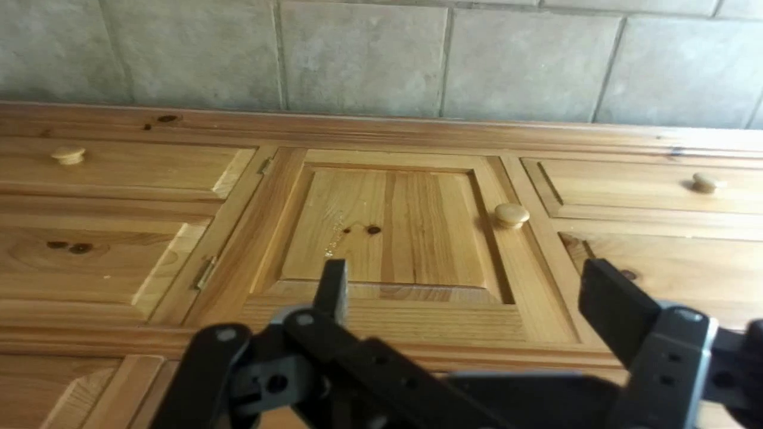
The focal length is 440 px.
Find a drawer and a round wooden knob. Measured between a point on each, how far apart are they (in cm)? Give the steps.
Drawer: at (49, 167), depth ~ 64.6 cm
Round wooden knob: at (512, 213), depth ~ 57.7 cm
Offset in the image plane ~ 66.8 cm
Depth offset = 64.6 - 57.7 = 6.9 cm
Total distance = sqrt(offset in the image plane**2 + depth offset**2) = sqrt(66.8**2 + 6.9**2) = 67.2 cm
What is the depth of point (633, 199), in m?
0.632
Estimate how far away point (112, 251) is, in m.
0.496
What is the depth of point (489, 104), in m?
0.840
